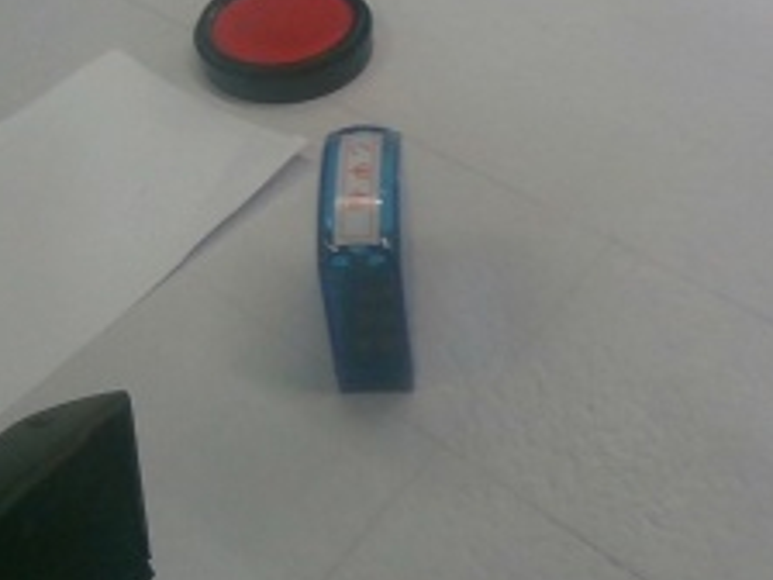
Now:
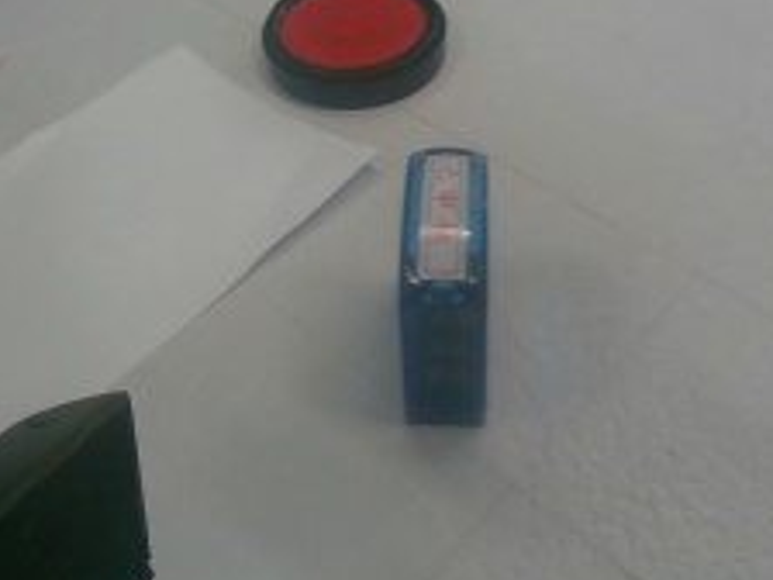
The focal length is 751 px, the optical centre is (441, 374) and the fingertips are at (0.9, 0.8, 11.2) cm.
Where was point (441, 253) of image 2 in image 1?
[355, 220]
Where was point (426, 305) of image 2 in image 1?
[343, 270]
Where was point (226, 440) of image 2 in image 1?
[165, 416]
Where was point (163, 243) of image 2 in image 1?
[101, 236]
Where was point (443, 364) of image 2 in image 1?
[372, 333]
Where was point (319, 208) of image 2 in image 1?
[251, 197]
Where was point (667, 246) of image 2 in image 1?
[584, 218]
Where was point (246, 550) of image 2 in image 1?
[187, 516]
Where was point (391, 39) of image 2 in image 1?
[319, 35]
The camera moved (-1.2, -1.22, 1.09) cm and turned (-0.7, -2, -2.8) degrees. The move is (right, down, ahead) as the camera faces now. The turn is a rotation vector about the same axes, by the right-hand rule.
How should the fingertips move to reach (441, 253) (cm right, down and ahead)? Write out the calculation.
In image 1: (355, 220)
Lens distortion: small
Corrected for the turn = (355, 220) rotated by (0.7, 2, 2.8) degrees = (389, 208)
Disparity in x = 389 - 441 = -52 px
Pixels from centre = 389 - 441 = -52 px
Depth = (focal length · move right - pixels from centre · move ahead) / disparity = (751 · (-1.2) - (-52) · 1.09) / (-52) = (-901.2 - (-56.68)) / (-52) = -844.52 / (-52) = 16.2 cm
Right of the camera = (x - centre x) · depth / focal length = (441 - 441) · 16.2 / 751 = 0.0 cm
Down from the camera = (y - centre y) · depth / focal length = (253 - 374) · 16.2 / 751 = -2.6 cm
Offset = (right, down, depth) - fingertips = (0.0, -2.6, 16.2) - (0.9, 0.8, 11.2) = (-0.9, -3.4, 5.0) cm
If I closed now, would that point be between the fingertips? no
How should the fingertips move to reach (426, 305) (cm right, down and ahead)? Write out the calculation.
In image 1: (343, 270)
Lens distortion: small
Corrected for the turn = (343, 270) rotated by (0.7, 2, 2.8) degrees = (375, 257)
Disparity in x = 375 - 426 = -51 px
Pixels from centre = 375 - 441 = -66 px
Depth = (focal length · move right - pixels from centre · move ahead) / disparity = (751 · (-1.2) - (-66) · 1.09) / (-51) = (-901.2 - (-71.94)) / (-51) = -829.26 / (-51) = 16.3 cm
Right of the camera = (x - centre x) · depth / focal length = (426 - 441) · 16.3 / 751 = -0.3 cm
Down from the camera = (y - centre y) · depth / focal length = (305 - 374) · 16.3 / 751 = -1.5 cm
Offset = (right, down, depth) - fingertips = (-0.3, -1.5, 16.3) - (0.9, 0.8, 11.2) = (-1.2, -2.3, 5.1) cm
If I closed now, would that point be between the fingertips? no
